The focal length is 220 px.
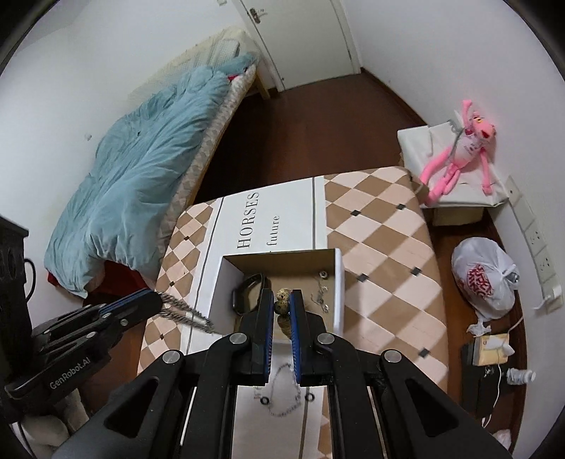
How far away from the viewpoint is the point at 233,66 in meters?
1.316

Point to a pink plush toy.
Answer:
(459, 152)

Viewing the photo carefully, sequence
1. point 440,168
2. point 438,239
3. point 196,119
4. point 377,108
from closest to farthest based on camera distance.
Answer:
point 440,168 → point 438,239 → point 196,119 → point 377,108

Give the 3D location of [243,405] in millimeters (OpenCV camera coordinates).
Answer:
(-57, 250, 257)

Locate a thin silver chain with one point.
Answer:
(282, 391)

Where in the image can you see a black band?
[245,286]

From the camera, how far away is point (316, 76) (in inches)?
70.37

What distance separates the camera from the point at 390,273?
28.8cm

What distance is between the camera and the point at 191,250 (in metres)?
0.464

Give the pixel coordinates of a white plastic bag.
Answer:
[483, 275]

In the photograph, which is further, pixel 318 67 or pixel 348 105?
pixel 318 67

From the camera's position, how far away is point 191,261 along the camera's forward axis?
1.462ft

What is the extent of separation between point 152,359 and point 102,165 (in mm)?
1666

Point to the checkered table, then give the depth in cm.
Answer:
(384, 239), 31.8 cm

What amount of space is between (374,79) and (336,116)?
0.747 metres

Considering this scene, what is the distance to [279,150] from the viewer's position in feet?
4.357

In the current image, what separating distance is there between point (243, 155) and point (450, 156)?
4.203 feet

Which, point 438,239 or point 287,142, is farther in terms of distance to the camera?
point 287,142

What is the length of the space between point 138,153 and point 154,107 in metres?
1.052

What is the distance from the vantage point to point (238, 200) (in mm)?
492

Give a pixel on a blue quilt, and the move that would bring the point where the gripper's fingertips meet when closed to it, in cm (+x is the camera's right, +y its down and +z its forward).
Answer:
[140,176], offset (-41.2, -22.4, 39.4)

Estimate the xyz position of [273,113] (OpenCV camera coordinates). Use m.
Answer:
(-0.060, -1.107, 1.678)

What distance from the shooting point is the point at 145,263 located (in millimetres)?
480
